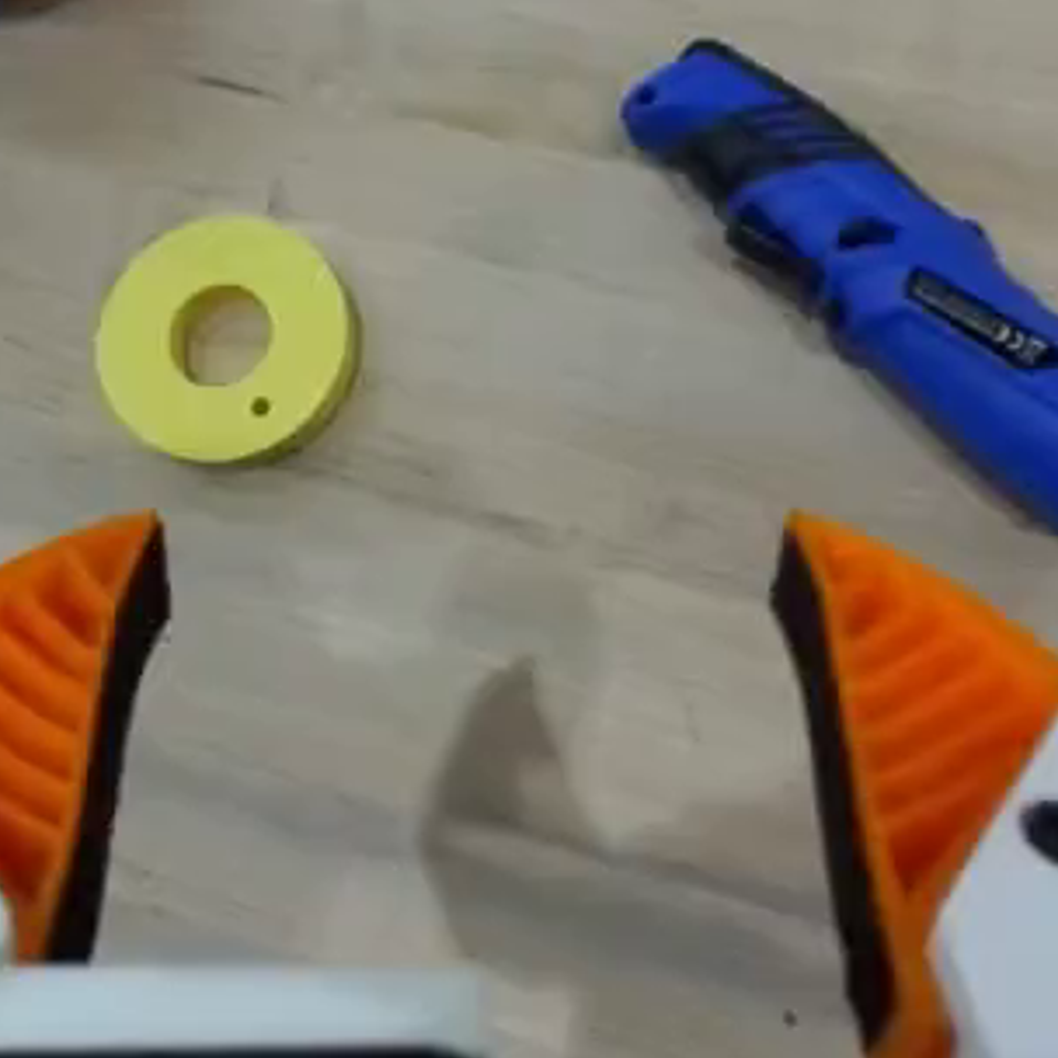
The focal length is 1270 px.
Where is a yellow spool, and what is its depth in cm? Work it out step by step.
Position in the image: (238, 422)
Edges: (99, 339), (356, 339)
Size in pixels = 356 − 99 = 257 px
Actual size ≈ 9.1 cm
Distance = focal length × actual size / size in pixels = 1270 × 9.1 / 257 = 45.0 cm
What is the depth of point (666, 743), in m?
0.400
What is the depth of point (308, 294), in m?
0.435
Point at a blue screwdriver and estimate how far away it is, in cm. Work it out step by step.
Position in the image: (882, 262)
Edges: (882, 375), (998, 255)
Size in pixels = √((998 − 882)² + (375 − 255)²) = 167 px
Actual size ≈ 5.0 cm
Distance = focal length × actual size / size in pixels = 1270 × 5.0 / 167 = 38.0 cm
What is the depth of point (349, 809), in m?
0.411
